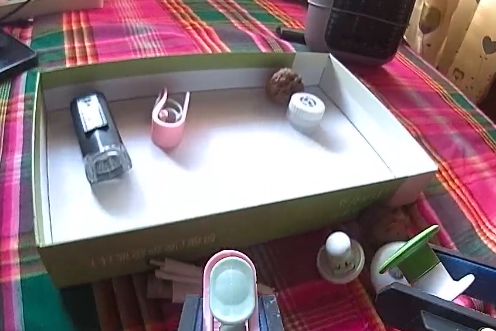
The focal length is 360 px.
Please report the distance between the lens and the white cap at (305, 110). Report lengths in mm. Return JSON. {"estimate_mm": 252}
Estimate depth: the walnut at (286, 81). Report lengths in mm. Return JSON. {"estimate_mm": 263}
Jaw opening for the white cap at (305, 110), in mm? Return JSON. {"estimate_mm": 27}
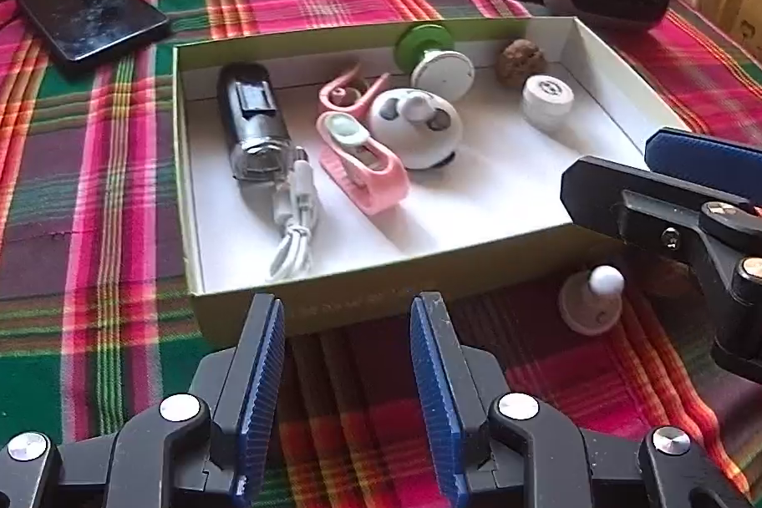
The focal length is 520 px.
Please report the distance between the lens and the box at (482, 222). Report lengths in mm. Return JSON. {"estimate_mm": 215}
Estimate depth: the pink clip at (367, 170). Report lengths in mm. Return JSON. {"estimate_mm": 202}
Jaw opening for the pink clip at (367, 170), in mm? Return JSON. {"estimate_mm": 26}
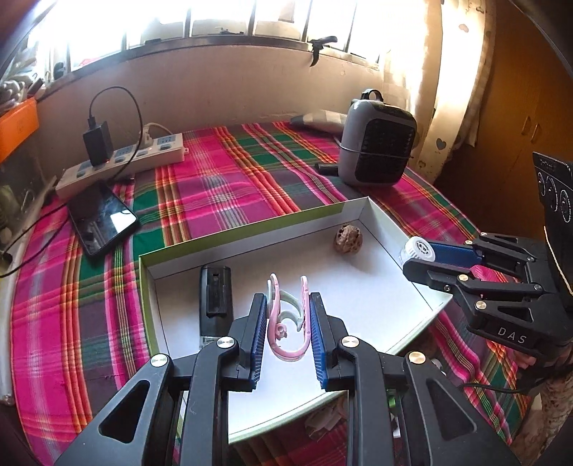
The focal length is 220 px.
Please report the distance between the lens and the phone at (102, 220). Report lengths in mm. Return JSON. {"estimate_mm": 195}
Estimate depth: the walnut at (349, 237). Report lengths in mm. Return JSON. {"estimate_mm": 203}
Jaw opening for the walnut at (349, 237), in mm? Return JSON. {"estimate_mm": 28}
